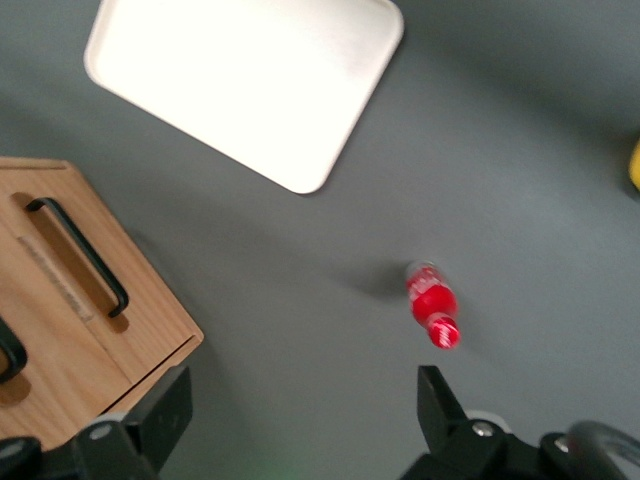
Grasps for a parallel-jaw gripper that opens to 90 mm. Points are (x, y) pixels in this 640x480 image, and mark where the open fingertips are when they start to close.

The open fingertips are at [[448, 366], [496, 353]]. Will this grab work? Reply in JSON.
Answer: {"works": false, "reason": "misses"}

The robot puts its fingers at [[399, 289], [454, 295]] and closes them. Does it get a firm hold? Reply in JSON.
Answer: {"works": false, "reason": "misses"}

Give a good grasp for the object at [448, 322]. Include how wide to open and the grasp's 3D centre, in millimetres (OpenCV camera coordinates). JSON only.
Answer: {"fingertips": [[416, 330], [463, 314]], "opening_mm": 50, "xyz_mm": [117, 83, 391]}

